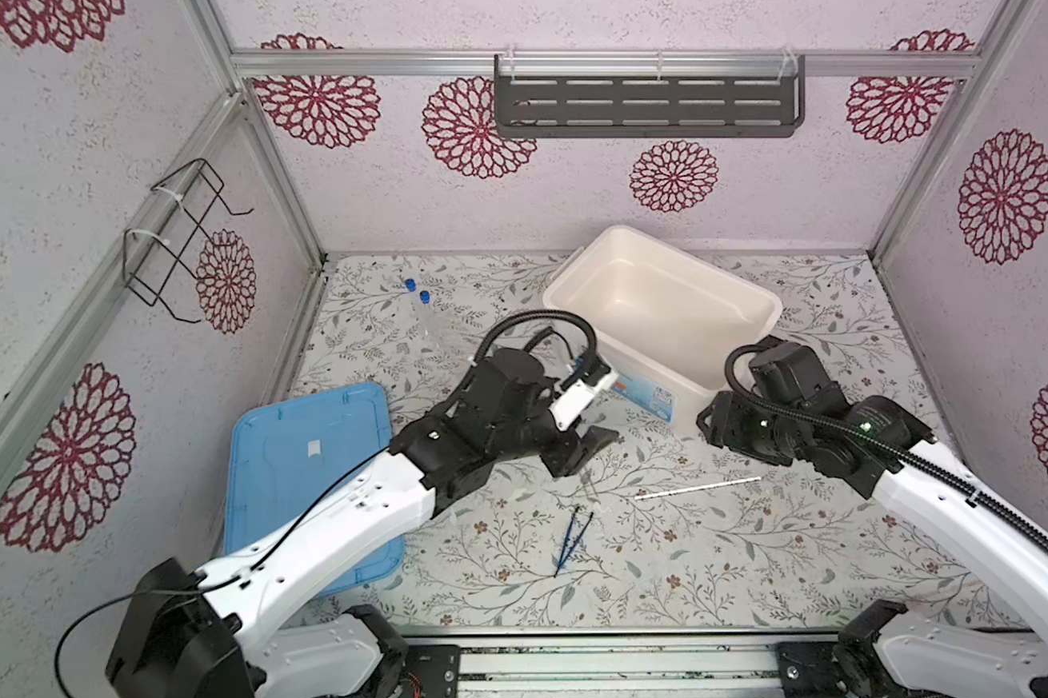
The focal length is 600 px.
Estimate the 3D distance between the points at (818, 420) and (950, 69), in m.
0.719
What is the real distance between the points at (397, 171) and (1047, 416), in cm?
112.9
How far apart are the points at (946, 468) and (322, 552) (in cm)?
51.0
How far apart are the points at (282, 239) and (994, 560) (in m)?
1.190
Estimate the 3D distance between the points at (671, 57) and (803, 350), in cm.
56.8
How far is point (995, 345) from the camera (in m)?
0.960
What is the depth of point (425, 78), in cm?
98.7
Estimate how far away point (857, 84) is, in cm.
100.5
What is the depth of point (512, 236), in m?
1.251
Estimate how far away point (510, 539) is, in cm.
87.1
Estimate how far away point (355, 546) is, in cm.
48.8
